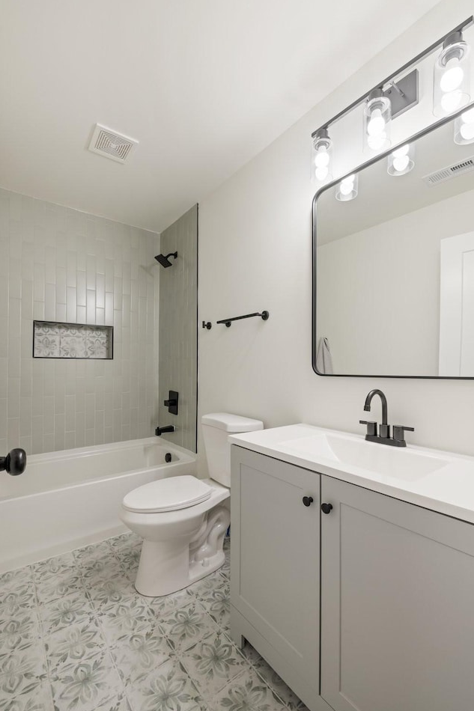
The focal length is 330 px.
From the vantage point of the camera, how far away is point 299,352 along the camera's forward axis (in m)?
1.66

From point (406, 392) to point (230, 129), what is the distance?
159 cm

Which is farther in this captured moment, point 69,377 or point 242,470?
point 69,377

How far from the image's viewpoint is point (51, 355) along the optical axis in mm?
2584

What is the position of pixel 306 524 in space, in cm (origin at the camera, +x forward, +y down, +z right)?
(98, 50, 20)

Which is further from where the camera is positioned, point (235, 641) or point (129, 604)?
point (129, 604)

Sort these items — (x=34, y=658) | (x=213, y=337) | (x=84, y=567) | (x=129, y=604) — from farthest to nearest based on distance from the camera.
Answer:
(x=213, y=337) > (x=84, y=567) > (x=129, y=604) > (x=34, y=658)

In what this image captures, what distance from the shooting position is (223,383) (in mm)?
2220

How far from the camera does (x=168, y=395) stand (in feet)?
9.66

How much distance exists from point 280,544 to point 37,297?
7.87ft

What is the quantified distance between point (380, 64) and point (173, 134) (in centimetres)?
104

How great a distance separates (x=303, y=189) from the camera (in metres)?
1.66

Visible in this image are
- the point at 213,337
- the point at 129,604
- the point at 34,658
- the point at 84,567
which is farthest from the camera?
the point at 213,337

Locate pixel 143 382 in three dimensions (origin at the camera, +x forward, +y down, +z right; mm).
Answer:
(3030, 241, -846)

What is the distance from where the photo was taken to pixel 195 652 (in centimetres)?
125

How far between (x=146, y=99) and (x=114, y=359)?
1.89 m

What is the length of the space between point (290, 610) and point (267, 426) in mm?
909

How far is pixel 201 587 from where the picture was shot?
1.65 m

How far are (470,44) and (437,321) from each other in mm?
899

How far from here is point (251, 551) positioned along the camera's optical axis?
47.1 inches

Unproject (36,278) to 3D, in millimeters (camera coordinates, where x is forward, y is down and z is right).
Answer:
(2493, -576, -1492)

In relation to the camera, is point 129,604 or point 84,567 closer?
point 129,604

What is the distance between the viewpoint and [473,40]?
108 centimetres
